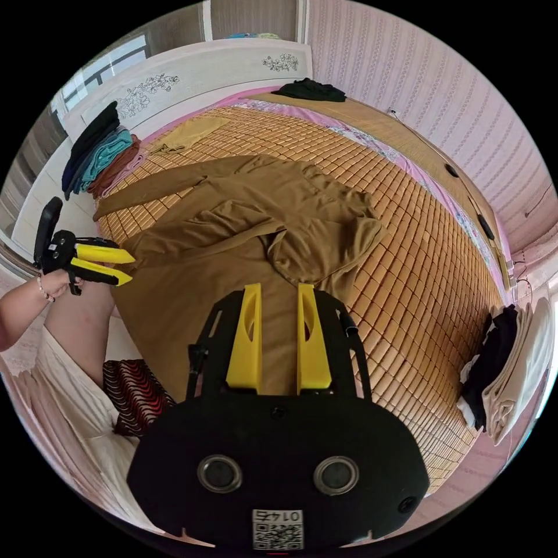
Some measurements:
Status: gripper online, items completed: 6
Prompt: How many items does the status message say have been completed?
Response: The status message says 6 items have been completed.

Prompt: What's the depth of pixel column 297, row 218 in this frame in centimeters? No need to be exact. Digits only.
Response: 27

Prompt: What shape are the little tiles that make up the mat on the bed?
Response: Rectangular

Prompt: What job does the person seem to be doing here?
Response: Folding clothes

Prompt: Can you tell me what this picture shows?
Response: A brown long-sleeved garment is spread on a bed with a woven tile-like mat, with black and yellow grippers in front of it and piles of clothes around the edges.

